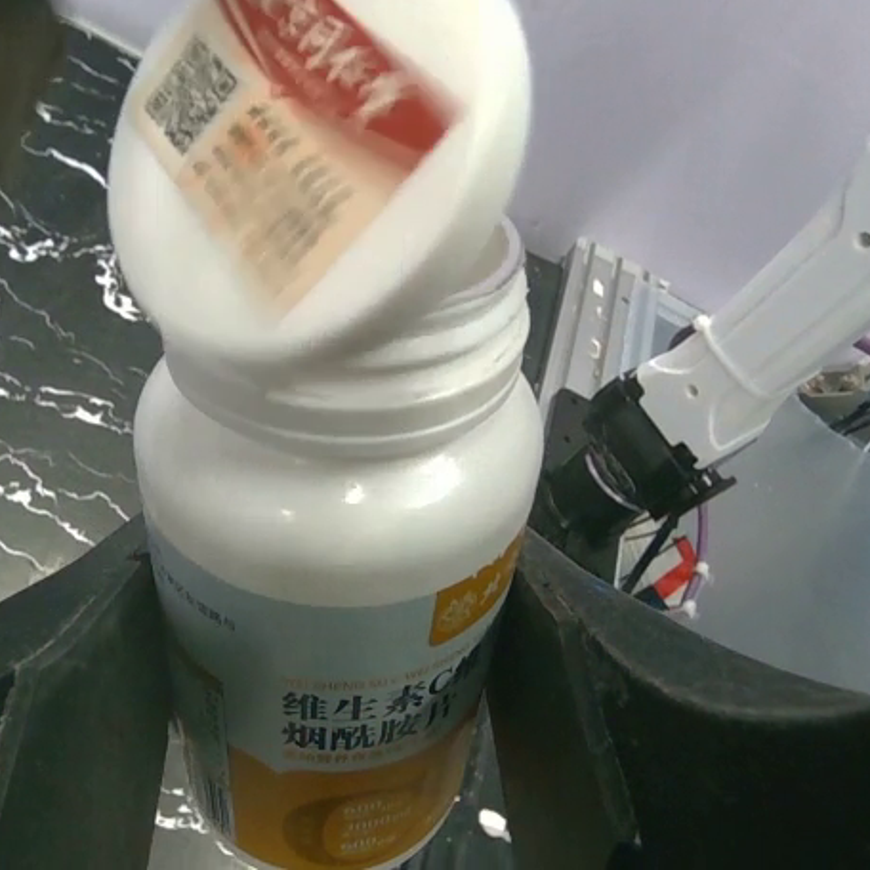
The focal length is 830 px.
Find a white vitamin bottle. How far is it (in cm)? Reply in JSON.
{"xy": [340, 565], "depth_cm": 8.4}
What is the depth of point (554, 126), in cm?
68.8
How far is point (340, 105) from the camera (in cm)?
7.5
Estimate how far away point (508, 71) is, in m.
0.070
